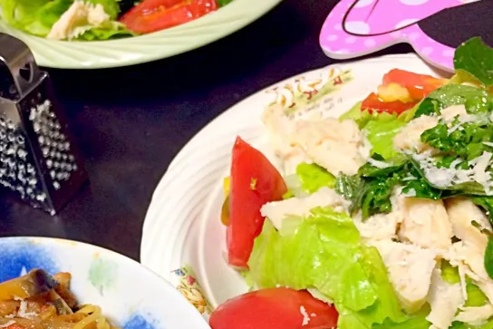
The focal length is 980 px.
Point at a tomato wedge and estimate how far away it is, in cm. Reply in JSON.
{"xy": [274, 325], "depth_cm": 39.3}
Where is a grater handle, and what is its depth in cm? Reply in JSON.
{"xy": [4, 66], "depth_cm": 45.1}
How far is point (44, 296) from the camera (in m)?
0.399
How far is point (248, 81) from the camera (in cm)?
55.2
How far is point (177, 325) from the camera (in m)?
0.384
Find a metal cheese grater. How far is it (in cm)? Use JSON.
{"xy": [22, 123], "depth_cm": 45.1}
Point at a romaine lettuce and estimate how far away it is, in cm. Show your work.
Location: (328, 270)
Endpoints: (265, 227), (401, 319)
Size in pixels = sqrt((401 - 265)**2 + (319 - 227)**2) = 164 px
True size ~ 7.0 cm
Depth = focal length * true size / size in pixels = 980 * 7.0 / 164 = 41.8 cm
